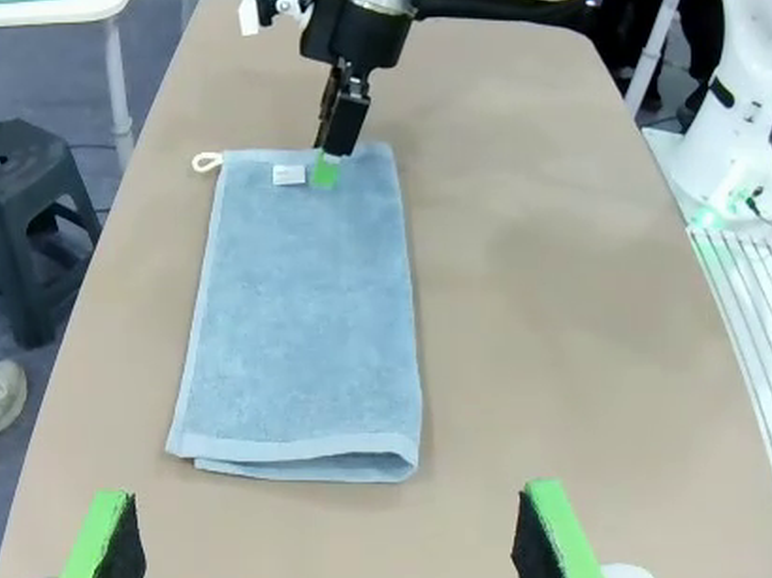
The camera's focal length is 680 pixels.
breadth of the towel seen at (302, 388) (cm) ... 17.8
